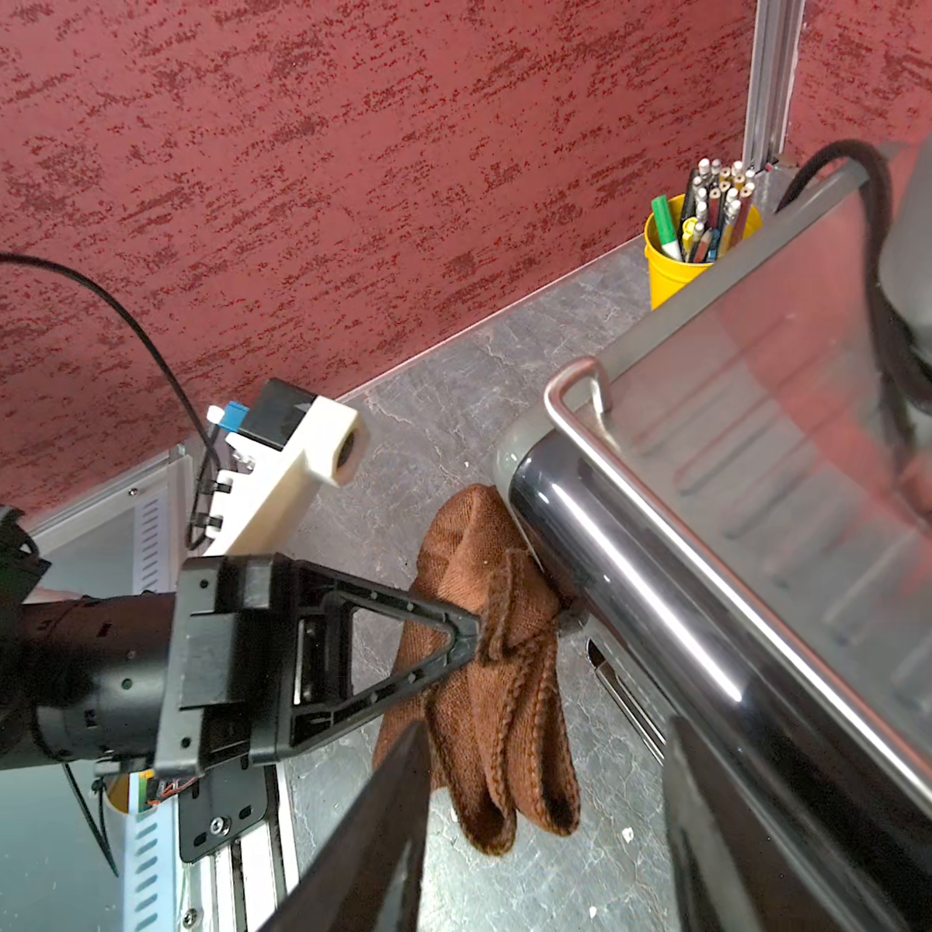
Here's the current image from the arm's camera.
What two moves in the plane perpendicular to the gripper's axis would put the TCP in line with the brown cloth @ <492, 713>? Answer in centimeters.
Go 1.8 centimeters left and 8.3 centimeters down.
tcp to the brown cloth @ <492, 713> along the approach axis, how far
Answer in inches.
3.0 inches along the approach axis.
